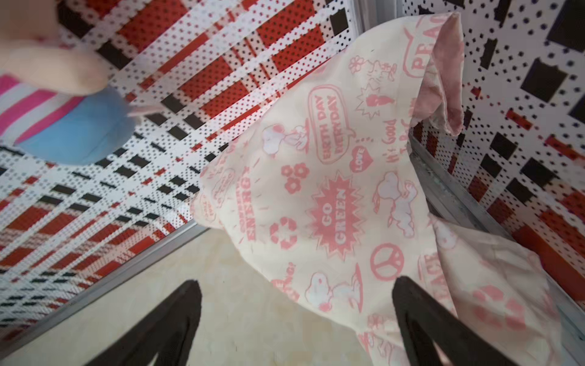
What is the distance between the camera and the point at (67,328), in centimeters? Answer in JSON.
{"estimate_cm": 43.7}
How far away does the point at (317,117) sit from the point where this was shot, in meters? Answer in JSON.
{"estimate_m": 0.198}
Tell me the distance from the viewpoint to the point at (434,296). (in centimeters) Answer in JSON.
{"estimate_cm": 16.7}
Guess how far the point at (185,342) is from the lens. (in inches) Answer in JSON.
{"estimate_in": 3.3}
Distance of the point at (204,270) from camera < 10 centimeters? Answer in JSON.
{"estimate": false}
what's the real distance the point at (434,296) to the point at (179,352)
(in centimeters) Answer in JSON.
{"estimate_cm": 18.4}
